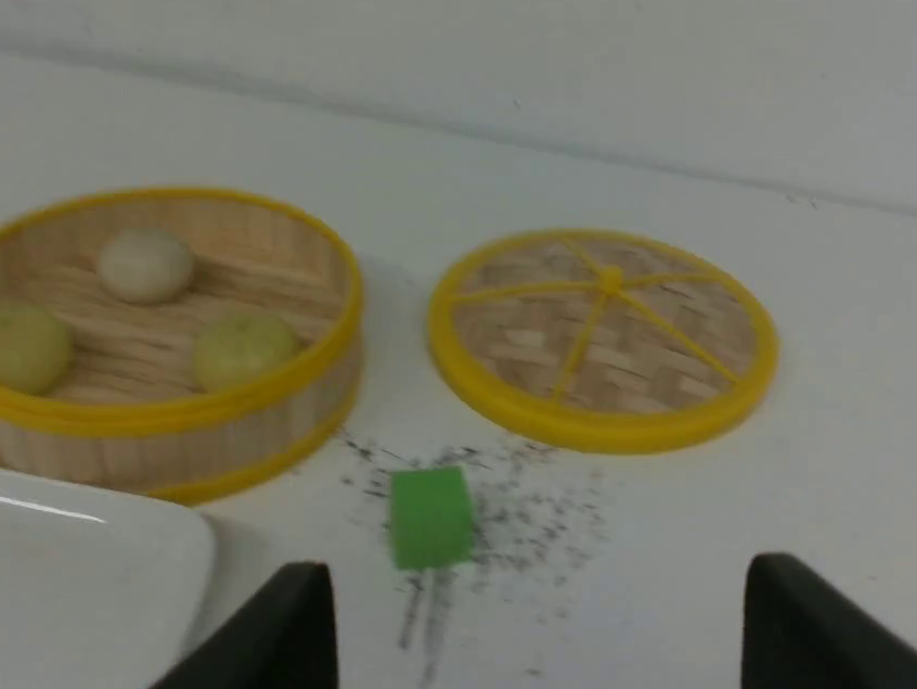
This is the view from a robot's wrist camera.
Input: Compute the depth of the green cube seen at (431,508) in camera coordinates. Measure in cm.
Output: 45.5 cm.
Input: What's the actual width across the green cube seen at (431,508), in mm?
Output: Roughly 39 mm.
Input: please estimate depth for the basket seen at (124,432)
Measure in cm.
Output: I'd say 45.3 cm.
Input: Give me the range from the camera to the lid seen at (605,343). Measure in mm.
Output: Around 571 mm.
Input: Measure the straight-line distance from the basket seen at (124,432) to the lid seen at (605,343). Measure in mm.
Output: Looks like 266 mm.
